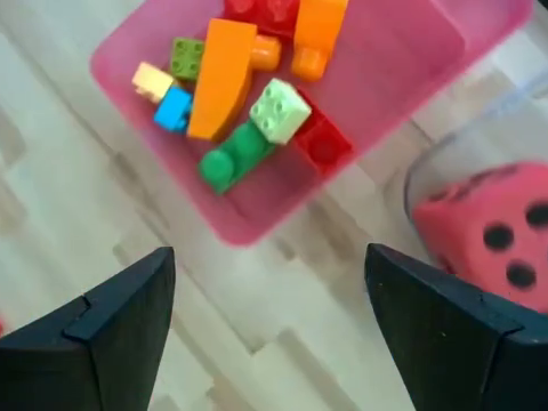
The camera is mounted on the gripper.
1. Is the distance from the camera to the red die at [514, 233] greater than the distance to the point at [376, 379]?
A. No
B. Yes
A
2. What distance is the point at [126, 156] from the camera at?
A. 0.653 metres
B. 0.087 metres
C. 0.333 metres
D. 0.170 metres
C
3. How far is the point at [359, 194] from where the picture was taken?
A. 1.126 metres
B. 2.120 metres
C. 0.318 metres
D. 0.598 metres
C
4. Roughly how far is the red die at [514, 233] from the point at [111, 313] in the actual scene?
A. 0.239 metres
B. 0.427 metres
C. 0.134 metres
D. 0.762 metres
A
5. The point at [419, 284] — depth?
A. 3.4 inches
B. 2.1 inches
A
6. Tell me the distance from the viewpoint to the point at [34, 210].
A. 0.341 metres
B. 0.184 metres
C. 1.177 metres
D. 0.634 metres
A
